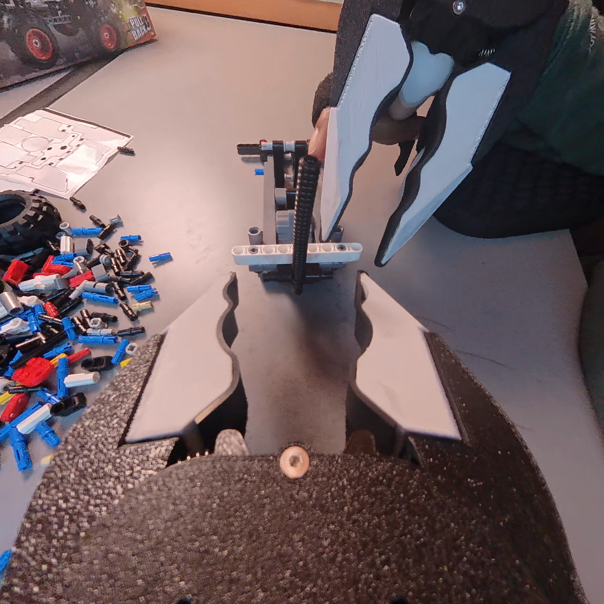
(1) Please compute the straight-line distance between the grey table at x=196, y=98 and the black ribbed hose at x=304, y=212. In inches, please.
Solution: About 13.3 inches, straight-line.
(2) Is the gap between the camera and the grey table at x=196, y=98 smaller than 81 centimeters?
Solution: Yes
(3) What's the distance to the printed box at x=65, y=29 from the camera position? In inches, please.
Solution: It's about 12.7 inches away.
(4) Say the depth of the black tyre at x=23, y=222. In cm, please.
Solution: Depth: 18.7 centimeters.
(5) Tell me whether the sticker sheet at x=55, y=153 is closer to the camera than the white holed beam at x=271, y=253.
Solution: No
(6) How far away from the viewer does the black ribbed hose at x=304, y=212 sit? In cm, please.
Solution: I'd estimate 10.7 centimeters.
